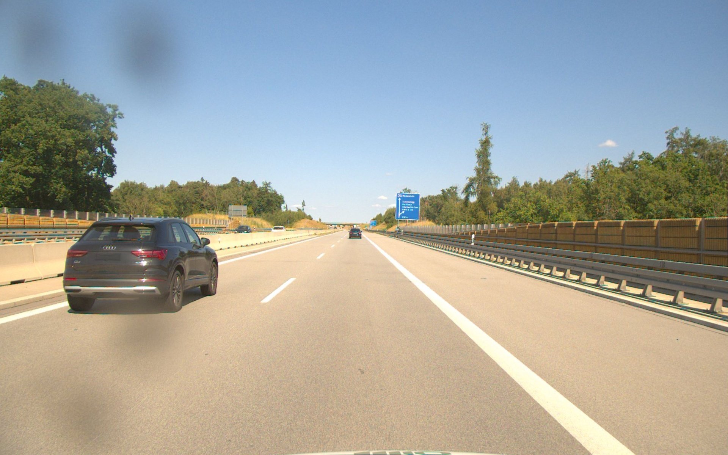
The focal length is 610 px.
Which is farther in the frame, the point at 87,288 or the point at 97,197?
the point at 97,197

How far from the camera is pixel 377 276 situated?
62.3 ft

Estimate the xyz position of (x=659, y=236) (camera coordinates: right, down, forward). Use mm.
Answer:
(7580, 301, 16013)

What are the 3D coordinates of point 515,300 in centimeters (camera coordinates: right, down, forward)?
(310, 156, 1303)

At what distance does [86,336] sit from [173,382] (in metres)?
2.96

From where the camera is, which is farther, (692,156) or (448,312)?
(692,156)

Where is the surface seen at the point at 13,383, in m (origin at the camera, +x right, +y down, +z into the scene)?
(-3.40, 1.46, 5.85)

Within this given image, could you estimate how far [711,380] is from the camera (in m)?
6.24

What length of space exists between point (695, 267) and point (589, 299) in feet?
7.36

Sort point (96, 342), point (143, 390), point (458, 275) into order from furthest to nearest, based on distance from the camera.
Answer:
point (458, 275), point (96, 342), point (143, 390)

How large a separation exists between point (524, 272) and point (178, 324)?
14.6 meters

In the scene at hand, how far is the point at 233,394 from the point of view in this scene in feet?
18.3

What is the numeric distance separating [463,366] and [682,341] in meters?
3.74

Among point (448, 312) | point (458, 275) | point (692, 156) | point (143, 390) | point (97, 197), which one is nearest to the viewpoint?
point (143, 390)

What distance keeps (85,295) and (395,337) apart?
13.3ft

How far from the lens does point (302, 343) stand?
7.91 metres

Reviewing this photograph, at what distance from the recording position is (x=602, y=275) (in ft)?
62.1

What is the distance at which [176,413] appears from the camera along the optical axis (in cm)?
493

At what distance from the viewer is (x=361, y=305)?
1200 centimetres

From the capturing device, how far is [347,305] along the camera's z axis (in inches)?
472

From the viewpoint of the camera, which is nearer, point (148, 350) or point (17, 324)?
point (148, 350)

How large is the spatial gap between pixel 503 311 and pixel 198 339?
5766mm

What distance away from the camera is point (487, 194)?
65.9 meters
